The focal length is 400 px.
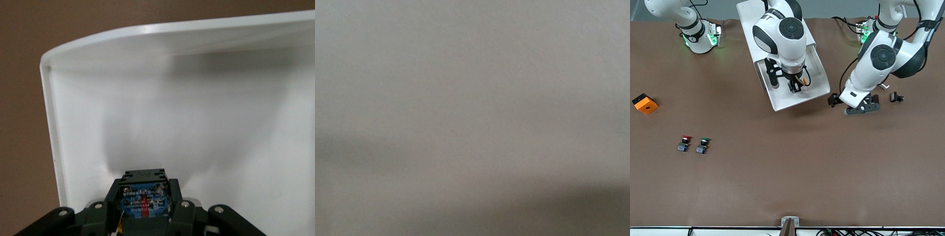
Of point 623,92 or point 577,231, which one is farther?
point 577,231

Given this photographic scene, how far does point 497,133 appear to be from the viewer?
364 millimetres

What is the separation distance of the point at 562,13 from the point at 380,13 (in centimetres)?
15.6

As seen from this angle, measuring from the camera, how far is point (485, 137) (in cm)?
36.5

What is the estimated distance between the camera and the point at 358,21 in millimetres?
344

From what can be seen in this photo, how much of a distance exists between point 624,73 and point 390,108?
21.3 cm

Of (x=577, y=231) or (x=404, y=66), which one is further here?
(x=577, y=231)

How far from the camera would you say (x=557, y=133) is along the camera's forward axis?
1.193 ft

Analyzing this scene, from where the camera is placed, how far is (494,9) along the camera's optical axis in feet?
1.120

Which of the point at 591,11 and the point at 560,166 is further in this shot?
the point at 560,166

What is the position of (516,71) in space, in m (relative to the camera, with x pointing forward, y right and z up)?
(0.352, 0.040, 0.041)

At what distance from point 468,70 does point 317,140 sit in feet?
0.490

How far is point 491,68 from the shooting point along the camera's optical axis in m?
0.352

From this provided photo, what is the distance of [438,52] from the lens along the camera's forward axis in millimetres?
349

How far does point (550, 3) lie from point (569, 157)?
0.463 ft

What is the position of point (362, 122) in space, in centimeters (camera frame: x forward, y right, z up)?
(36.3, -9.7, -0.4)

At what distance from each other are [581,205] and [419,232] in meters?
0.158

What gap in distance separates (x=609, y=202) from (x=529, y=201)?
0.259ft

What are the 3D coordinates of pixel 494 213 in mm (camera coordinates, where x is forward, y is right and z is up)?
(380, 22, -92)

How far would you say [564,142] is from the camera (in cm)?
36.6

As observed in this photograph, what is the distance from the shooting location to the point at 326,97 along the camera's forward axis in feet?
1.174
